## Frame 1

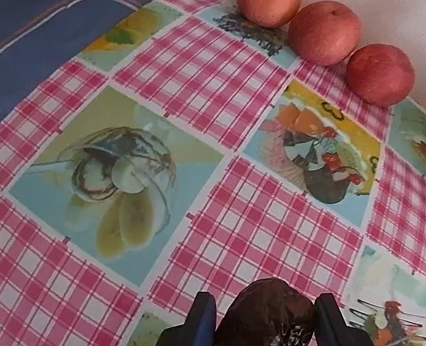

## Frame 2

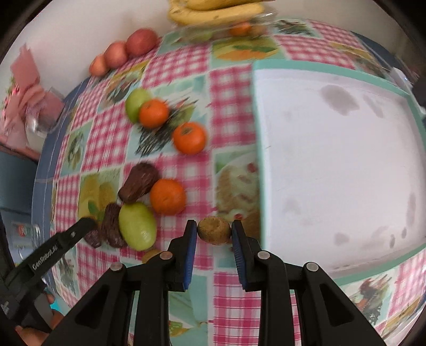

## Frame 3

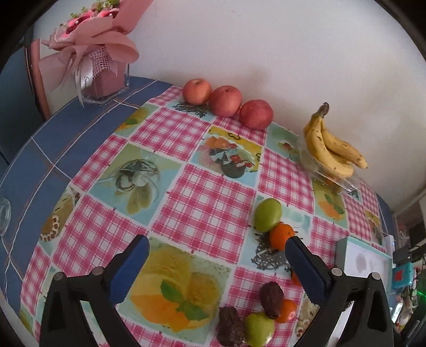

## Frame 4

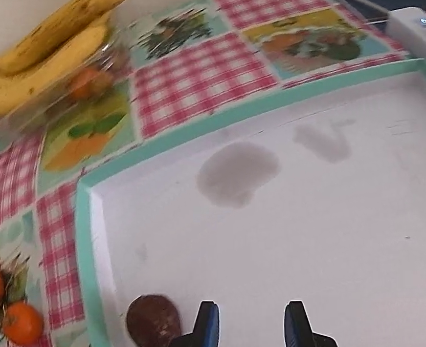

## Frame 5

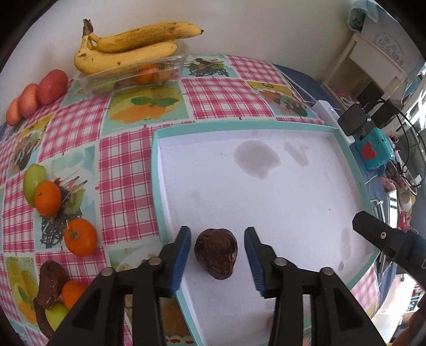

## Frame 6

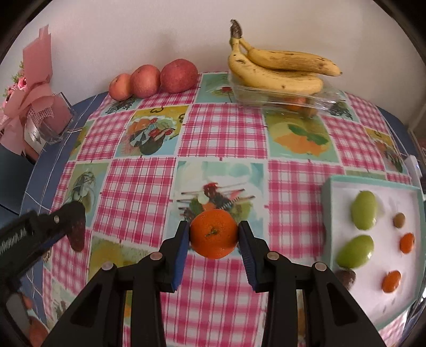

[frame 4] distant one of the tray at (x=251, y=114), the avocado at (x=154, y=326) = The tray.
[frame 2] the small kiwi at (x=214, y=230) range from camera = 11.7 cm.
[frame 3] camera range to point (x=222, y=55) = 31.4 cm.
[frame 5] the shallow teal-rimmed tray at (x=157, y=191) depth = 12.5 cm.
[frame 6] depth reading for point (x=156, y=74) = 27.5 cm.
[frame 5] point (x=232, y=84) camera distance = 25.2 cm.
